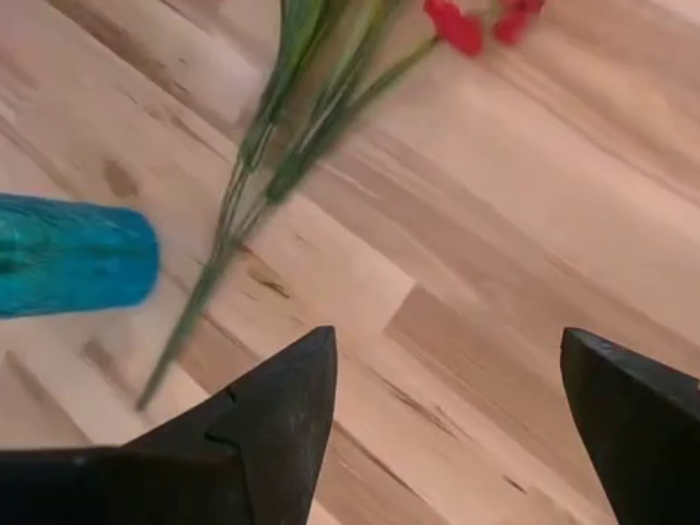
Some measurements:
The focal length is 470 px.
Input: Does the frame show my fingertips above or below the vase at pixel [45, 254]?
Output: below
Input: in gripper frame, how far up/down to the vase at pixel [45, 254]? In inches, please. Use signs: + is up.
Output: -1
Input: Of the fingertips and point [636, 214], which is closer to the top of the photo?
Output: point [636, 214]
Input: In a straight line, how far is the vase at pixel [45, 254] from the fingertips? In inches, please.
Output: 9
